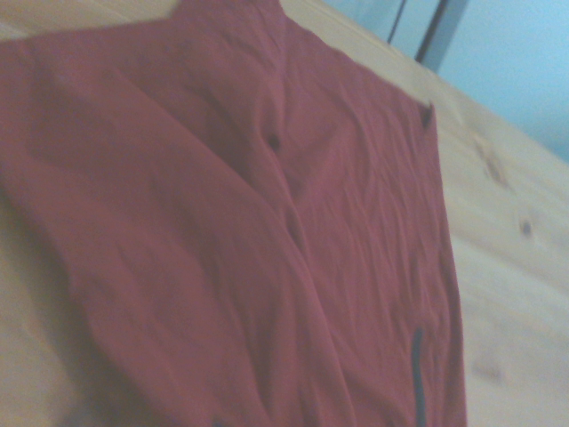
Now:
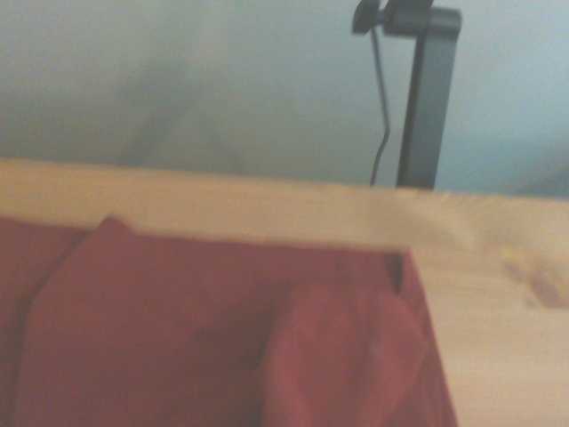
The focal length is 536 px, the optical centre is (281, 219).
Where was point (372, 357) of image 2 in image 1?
[409, 161]
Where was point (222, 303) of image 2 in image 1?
[333, 96]
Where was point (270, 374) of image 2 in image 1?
[359, 143]
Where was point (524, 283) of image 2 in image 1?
[484, 163]
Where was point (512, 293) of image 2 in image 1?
[478, 165]
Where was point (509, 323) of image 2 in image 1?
[476, 179]
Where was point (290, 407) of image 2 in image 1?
[368, 165]
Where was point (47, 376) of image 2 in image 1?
[245, 83]
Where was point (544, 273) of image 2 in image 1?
[494, 163]
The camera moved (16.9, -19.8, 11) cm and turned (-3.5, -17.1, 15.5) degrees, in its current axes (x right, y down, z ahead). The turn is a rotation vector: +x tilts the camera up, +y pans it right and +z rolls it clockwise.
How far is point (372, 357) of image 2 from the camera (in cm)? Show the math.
In image 1: (409, 161)
Lens distortion: small
Without the rotation = (409, 161) rotated by (3.5, 17.1, -15.5) degrees = (568, 58)
Parallax in y = 58 - 357 = -299 px
Pixels from centre = 58 - 219 = -161 px
Depth = (focal length * move down - pixels from centre * move ahead) / parallax = (536 * (-19.8) - (-161) * 11) / (-299) = (-10612.8 - (-1771)) / (-299) = -8841.8 / (-299) = 29.6 cm
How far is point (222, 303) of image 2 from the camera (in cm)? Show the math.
In image 1: (333, 96)
Lens distortion: small
Without the rotation = (333, 96) rotated by (3.5, 17.1, -15.5) degrees = (461, 18)
Parallax in y = 18 - 303 = -285 px
Pixels from centre = 18 - 219 = -201 px
Depth = (focal length * move down - pixels from centre * move ahead) / parallax = (536 * (-19.8) - (-201) * 11) / (-285) = (-10612.8 - (-2211)) / (-285) = -8401.8 / (-285) = 29.5 cm
